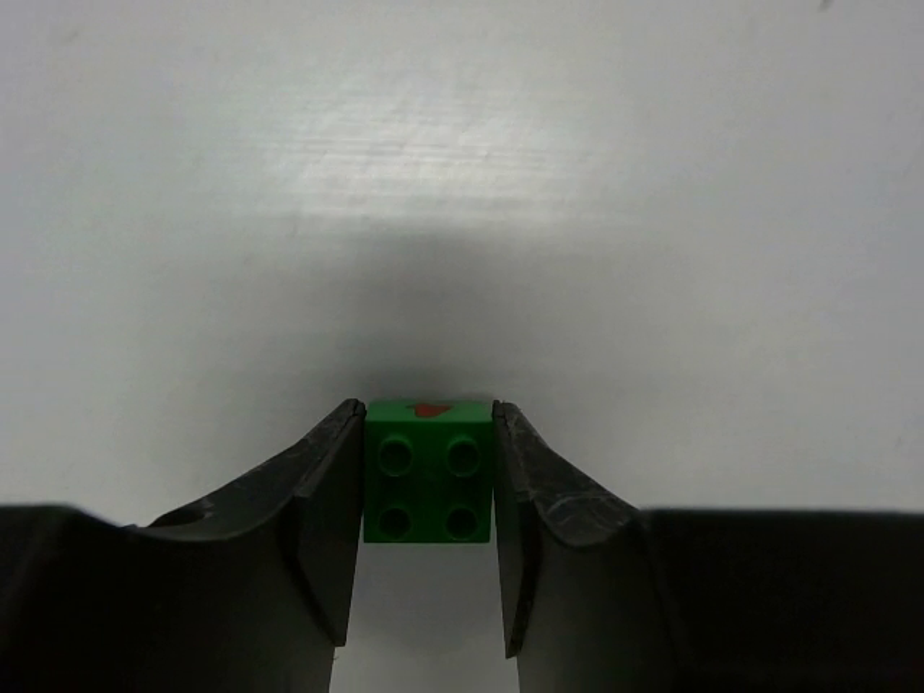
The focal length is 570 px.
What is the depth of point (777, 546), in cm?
3.3
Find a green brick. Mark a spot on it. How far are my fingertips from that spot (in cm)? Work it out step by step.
Where the fingertips would meet: at (430, 415), depth ≈ 14.9 cm
Green brick: at (428, 448), depth ≈ 13.3 cm
Ahead = object depth - fingertip depth = 13.3 - 14.9 = -1.6 cm
Right of the fingertips ≈ 0.0 cm
Down from the fingertips ≈ 0.6 cm
Total distance = √(ahead² + right² + down²) = √((-1.6)² + 0.0² + 0.6²) = 1.7 cm
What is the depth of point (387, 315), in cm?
15.1
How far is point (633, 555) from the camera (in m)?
0.042
